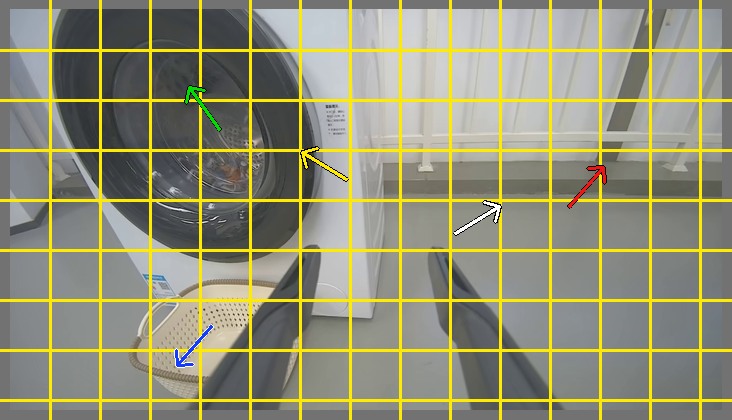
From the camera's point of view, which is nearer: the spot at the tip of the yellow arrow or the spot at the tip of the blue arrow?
The spot at the tip of the yellow arrow
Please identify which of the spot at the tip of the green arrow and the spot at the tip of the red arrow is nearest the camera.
The spot at the tip of the green arrow
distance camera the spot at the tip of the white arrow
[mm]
1133 mm
